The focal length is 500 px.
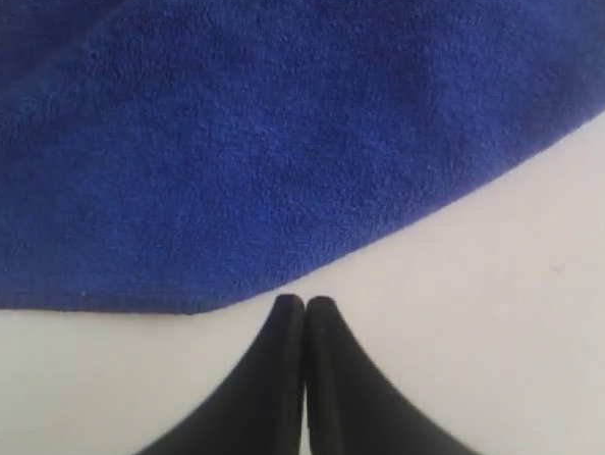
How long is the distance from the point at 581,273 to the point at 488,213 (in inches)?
1.56

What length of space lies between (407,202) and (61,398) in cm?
13.6

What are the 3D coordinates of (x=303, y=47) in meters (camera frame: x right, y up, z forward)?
(0.000, 0.063, 0.174)

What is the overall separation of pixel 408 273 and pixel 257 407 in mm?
115

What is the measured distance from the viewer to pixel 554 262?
18.2 centimetres

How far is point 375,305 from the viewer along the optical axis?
0.179 meters

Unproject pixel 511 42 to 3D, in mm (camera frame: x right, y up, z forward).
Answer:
(74, 66, 176)

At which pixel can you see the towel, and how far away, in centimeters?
(233, 131), 17.4 centimeters

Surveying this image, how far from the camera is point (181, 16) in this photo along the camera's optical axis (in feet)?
0.554

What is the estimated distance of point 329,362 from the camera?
3.45 inches

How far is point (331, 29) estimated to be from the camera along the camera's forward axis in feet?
0.570

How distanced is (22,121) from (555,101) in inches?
7.25

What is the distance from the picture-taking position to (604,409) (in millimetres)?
184

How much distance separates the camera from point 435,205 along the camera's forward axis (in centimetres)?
17.7

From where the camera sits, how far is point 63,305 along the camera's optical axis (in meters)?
0.173
